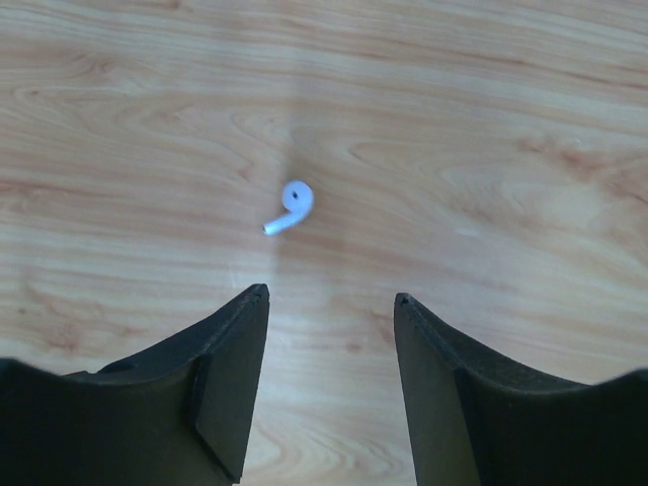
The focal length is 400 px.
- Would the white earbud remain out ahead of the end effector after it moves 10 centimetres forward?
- No
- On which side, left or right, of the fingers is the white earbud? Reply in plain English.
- The white earbud lies to the gripper's left.
